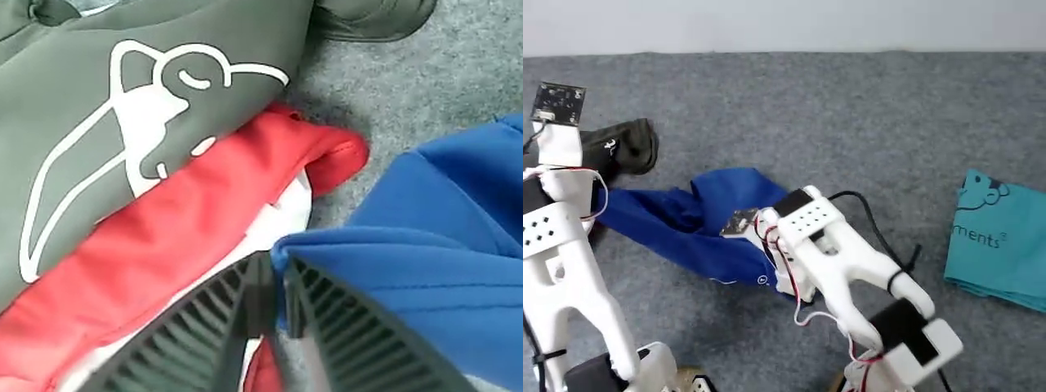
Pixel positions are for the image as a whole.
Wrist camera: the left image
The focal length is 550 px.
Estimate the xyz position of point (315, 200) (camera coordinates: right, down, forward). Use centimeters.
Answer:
(2.5, 0.2, 25.6)

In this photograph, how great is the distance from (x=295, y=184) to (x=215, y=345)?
12.0 cm

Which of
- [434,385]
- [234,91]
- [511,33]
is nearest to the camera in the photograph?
[434,385]

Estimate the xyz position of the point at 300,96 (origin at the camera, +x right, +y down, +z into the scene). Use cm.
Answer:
(1.8, -4.8, 26.2)

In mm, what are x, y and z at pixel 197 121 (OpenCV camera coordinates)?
(-24, -28, 209)

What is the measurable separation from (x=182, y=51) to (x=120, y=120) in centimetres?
3.5

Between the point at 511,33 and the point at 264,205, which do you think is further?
the point at 511,33

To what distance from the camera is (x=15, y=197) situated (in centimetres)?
21.7

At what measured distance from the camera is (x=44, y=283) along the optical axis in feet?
0.751

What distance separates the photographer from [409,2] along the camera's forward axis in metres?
0.235

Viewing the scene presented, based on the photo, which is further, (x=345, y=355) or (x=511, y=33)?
(x=511, y=33)

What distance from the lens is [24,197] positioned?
21.6cm

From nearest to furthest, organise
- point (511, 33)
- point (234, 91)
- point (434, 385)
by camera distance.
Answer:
point (434, 385)
point (234, 91)
point (511, 33)

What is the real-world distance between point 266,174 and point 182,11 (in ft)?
0.234

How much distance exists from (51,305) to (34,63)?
0.095 metres

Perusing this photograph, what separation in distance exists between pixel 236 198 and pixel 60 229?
65mm

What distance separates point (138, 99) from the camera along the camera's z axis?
209 mm

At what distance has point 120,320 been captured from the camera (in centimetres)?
22.3

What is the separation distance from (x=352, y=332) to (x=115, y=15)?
0.173 meters

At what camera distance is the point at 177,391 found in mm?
88

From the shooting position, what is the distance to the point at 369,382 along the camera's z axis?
89 millimetres

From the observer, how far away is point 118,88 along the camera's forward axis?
0.687 feet

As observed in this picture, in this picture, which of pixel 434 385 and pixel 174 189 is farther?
pixel 174 189
